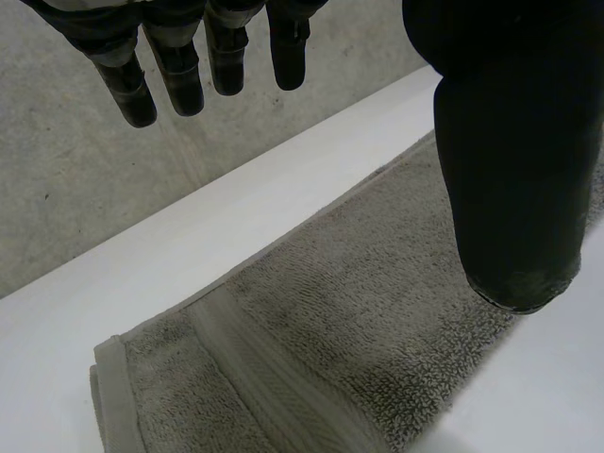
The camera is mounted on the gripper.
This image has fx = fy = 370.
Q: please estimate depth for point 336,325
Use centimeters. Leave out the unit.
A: 29.6
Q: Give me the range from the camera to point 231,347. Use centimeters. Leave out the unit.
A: 30.8
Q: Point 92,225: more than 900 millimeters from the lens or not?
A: No
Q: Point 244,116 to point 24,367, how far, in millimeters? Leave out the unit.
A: 504
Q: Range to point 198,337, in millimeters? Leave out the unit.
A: 330
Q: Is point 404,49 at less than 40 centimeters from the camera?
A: No
